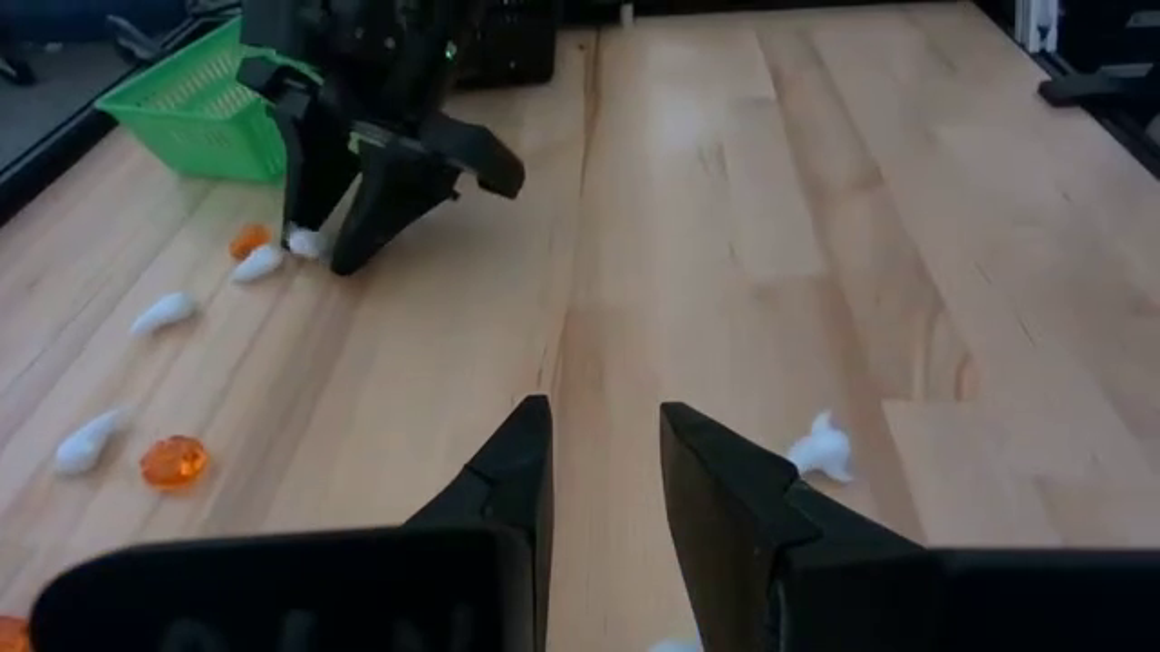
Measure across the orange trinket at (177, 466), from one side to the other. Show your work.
Physical size ≈ 2.4 cm
Edges: (155, 444), (193, 482)
Size in the image = √((193 - 155)² + (482 - 444)²) = 54 px
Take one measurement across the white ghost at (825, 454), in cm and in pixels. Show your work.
Physical size ≈ 2.2 cm
Edges: (809, 435), (848, 480)
Size in the image = √((848 - 809)² + (480 - 435)²) = 60 px
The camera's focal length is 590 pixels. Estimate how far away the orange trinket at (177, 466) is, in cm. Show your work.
Depth = focal length × physical size / size in the image = 590 × 2.4 / 54 = 26.2 cm
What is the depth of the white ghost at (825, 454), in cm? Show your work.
Depth = focal length × physical size / size in the image = 590 × 2.2 / 60 = 21.6 cm
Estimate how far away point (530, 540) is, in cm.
6.1
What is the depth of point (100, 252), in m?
0.361
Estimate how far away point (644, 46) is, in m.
0.501
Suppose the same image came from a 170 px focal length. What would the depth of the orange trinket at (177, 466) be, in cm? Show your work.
Depth = focal length × physical size / size in the image = 170 × 2.4 / 54 = 7.6 cm
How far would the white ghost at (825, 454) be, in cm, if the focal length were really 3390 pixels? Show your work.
Depth = focal length × physical size / size in the image = 3390 × 2.2 / 60 = 124.3 cm
